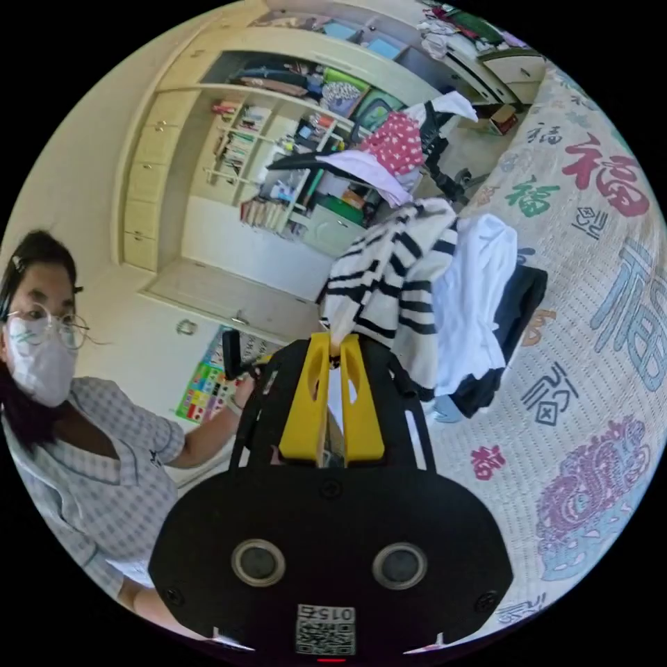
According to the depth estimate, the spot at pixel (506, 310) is 17.6cm from the camera.
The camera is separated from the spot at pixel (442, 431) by 20.2cm.
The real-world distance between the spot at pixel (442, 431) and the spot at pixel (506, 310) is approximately 16.5cm.
